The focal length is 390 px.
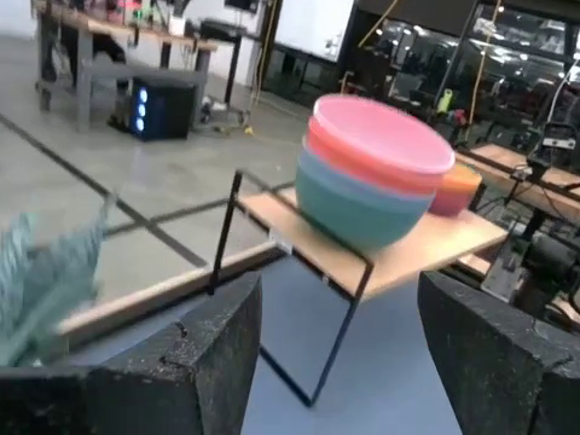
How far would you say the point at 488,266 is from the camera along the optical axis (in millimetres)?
781

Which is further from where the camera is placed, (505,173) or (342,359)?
(505,173)

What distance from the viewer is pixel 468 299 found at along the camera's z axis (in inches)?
3.26

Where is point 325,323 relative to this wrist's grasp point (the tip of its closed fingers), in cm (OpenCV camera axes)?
(3.8, 13.2, 45.2)

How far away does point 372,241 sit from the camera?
0.399 meters

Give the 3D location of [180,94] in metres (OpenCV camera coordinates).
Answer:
(-0.939, -1.056, 3.403)

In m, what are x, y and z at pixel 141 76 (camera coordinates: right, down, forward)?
(-1.191, -1.135, 3.190)

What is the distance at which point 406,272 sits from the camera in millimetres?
422

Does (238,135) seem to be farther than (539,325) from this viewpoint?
Yes

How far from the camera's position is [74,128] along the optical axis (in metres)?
3.239

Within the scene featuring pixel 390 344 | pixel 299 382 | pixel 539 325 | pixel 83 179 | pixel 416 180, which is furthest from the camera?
pixel 83 179

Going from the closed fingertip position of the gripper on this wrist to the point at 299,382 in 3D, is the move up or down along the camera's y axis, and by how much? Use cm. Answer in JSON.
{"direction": "down", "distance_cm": 17.2}

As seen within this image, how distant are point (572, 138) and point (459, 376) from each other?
0.600 metres

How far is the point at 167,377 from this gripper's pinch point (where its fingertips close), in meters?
0.064

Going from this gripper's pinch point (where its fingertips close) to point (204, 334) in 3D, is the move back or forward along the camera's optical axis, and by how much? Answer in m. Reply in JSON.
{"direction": "back", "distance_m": 0.040}

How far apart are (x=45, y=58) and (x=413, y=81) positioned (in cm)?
339.7

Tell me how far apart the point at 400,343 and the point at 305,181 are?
1.006ft

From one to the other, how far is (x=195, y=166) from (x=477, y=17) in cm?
297.9

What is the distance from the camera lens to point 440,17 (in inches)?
152.84

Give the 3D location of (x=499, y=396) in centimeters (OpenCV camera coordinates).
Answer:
(3.8, 3.2, 6.8)

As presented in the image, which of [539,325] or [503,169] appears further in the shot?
[503,169]

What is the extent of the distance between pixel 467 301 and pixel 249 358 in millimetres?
50

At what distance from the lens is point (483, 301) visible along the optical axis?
0.267 ft

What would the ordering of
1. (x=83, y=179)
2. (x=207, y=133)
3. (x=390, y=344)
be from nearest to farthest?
1. (x=390, y=344)
2. (x=83, y=179)
3. (x=207, y=133)

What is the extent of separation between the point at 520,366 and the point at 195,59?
12.801ft

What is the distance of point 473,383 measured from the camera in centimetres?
7.6

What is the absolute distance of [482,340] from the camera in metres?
0.073
